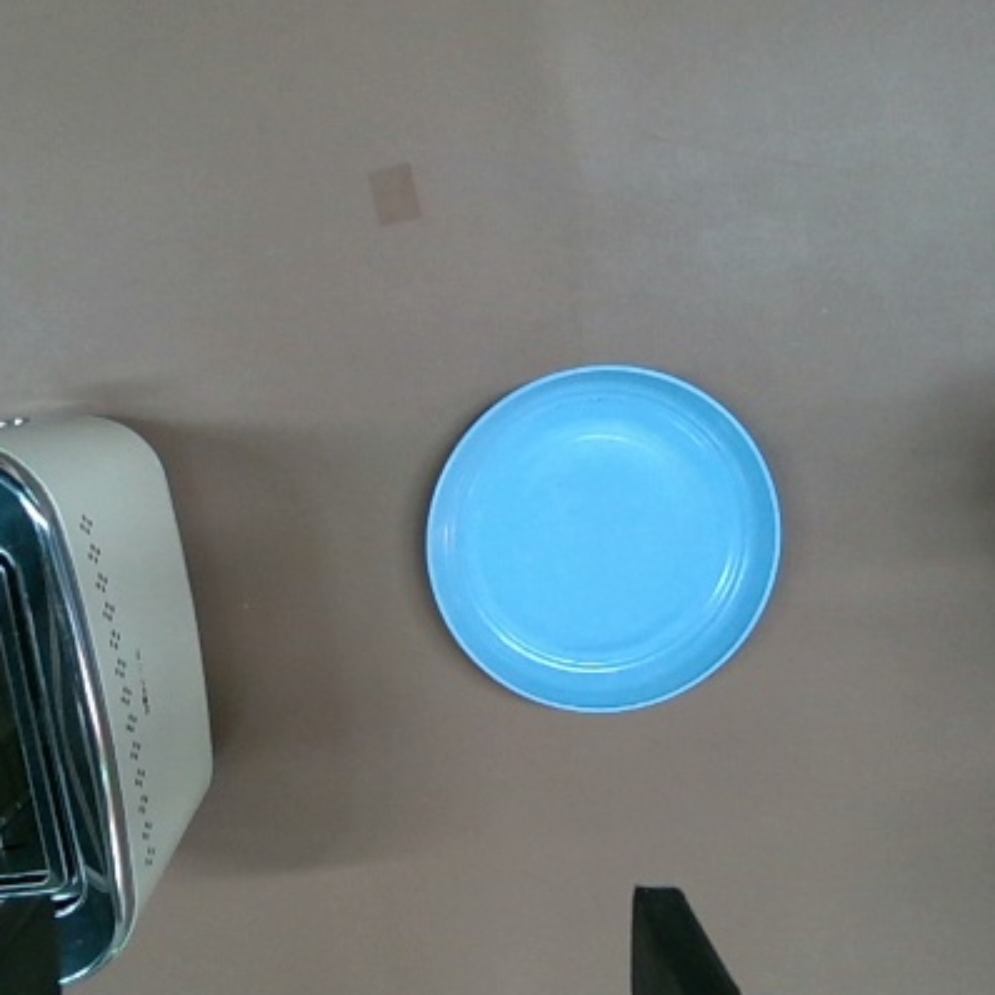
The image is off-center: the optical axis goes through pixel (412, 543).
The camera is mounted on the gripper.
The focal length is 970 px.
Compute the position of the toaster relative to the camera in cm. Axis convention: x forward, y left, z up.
[38.6, 16.2, -0.1]
